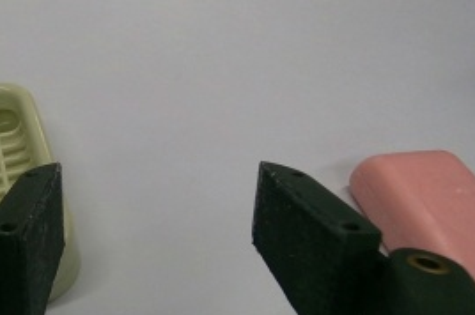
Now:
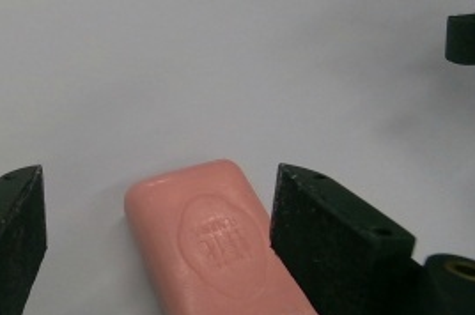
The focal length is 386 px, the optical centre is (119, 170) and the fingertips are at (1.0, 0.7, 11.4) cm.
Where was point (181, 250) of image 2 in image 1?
[426, 204]
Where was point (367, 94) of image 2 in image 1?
out of view
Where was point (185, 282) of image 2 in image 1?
[433, 226]
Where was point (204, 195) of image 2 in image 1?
[433, 171]
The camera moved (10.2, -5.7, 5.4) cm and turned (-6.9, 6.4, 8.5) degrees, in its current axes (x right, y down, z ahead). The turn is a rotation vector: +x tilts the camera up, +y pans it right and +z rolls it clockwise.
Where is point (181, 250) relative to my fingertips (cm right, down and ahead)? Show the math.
Same point in image 1: (426, 204)
Lens distortion: small
With the camera's turn undone = (426, 204) rotated by (6.9, -6.4, -8.5) degrees = (360, 117)
Parallax in x = 360 - 181 = 179 px
Pixels from centre = 360 - 119 = 241 px
Depth = (focal length * move right - pixels from centre * move ahead) / parallax = (386 * 10.2 - 241 * 5.4) / 179 = (3937.2 - 1301.4) / 179 = 2635.8 / 179 = 14.7 cm
Right of the camera = (x - centre x) * depth / focal length = (181 - 119) * 14.7 / 386 = 2.4 cm
Down from the camera = (y - centre y) * depth / focal length = (250 - 170) * 14.7 / 386 = 3.0 cm
Offset = (right, down, depth) - fingertips = (2.4, 3.0, 14.7) - (1.0, 0.7, 11.4) = (1.4, 2.3, 3.3) cm
Between the fingers? no
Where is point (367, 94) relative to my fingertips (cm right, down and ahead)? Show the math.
Same point in image 1: out of view, so can't triangulate
Depth ≈ 22.9 cm
Right of the camera ≈ 14.9 cm
Down from the camera ≈ -4.5 cm
Offset = (right, down, depth) - fingertips = (14.9, -4.5, 22.9) - (1.0, 0.7, 11.4) = (13.9, -5.2, 11.5) cm
Between the fingers? no
